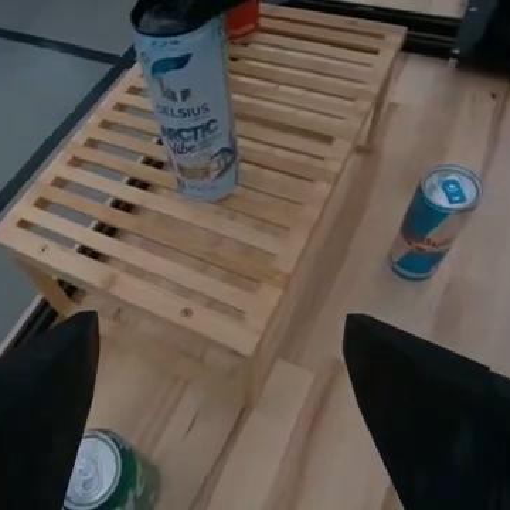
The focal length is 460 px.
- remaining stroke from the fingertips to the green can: 157 millimetres
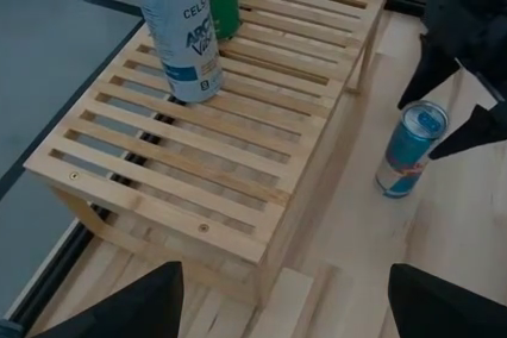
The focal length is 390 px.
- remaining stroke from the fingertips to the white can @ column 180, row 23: 254 millimetres
